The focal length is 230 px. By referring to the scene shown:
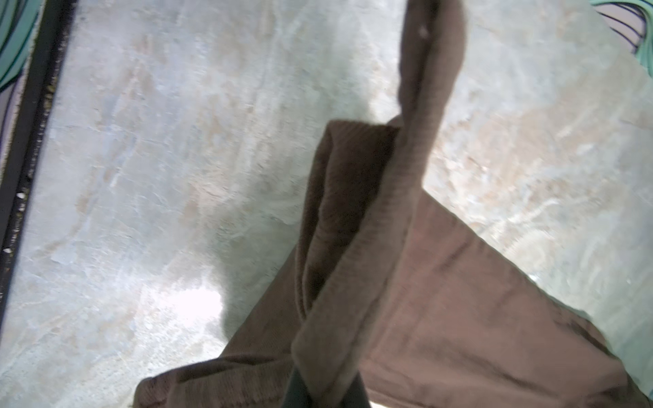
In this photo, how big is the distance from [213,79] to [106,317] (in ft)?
0.695

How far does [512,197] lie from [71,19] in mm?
454

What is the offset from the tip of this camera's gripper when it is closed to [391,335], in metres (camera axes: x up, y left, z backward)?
(-0.090, -0.084, -0.179)

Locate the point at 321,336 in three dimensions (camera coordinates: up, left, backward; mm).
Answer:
(-38, 0, -74)

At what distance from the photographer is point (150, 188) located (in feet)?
0.617

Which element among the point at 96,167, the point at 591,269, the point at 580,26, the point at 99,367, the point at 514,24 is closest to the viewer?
the point at 96,167

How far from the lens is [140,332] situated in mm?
208

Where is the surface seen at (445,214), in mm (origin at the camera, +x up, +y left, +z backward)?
(-5, -147, -270)

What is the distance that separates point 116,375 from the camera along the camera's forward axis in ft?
0.687

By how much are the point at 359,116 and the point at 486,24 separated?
0.168 m

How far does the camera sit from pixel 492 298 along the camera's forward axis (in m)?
0.299

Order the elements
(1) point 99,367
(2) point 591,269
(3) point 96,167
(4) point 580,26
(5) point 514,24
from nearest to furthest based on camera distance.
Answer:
(3) point 96,167
(1) point 99,367
(5) point 514,24
(4) point 580,26
(2) point 591,269

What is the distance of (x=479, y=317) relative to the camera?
0.299 m

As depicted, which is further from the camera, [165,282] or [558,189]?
[558,189]

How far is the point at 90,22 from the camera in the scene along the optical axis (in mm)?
160

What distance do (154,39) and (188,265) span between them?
0.170 m

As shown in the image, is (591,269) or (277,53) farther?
(591,269)

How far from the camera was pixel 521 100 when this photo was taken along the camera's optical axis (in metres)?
0.269

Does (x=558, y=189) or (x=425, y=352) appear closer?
(x=425, y=352)

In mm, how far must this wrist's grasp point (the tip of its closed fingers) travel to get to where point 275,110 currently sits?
175

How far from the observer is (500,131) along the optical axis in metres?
0.270

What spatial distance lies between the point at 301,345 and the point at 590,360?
578mm

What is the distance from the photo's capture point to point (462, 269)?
0.282 metres

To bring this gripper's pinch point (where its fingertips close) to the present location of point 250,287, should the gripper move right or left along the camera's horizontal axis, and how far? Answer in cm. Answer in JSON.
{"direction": "left", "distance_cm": 7.0}

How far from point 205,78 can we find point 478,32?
0.273 metres

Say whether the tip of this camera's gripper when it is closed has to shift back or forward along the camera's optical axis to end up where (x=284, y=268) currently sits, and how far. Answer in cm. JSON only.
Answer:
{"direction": "forward", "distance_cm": 13.4}

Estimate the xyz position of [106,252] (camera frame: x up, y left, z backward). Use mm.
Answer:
(-33, 178, -189)
